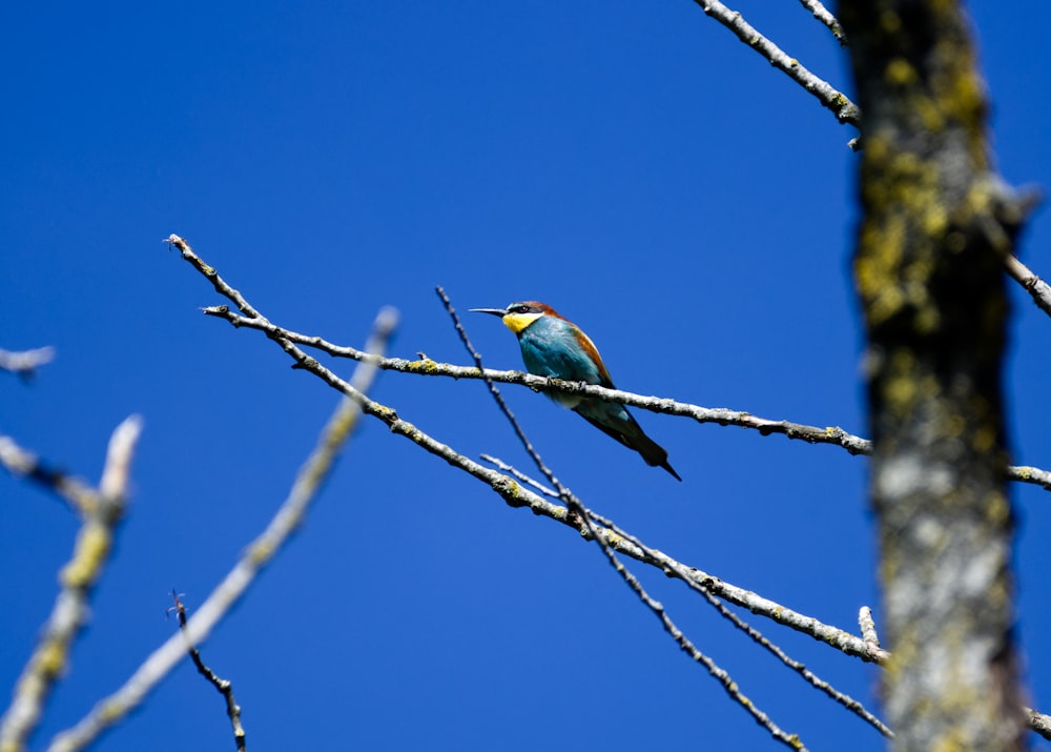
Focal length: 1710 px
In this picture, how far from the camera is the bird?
154.8cm.
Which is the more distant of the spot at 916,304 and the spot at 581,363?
The spot at 581,363.
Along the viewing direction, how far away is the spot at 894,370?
68.5cm.
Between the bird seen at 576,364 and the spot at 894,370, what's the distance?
86.9cm.
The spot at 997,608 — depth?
67.9cm.
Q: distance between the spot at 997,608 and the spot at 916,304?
12.5cm.
